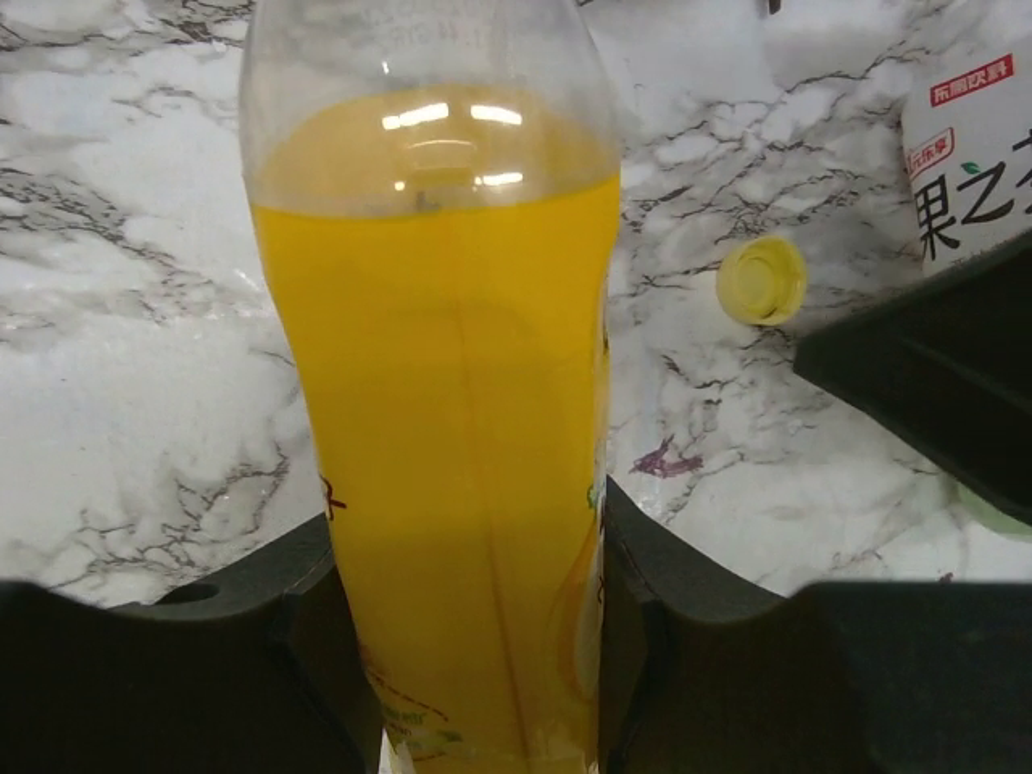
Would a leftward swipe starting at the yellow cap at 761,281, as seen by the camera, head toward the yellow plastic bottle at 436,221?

yes

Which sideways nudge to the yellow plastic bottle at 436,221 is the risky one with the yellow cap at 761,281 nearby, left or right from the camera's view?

right

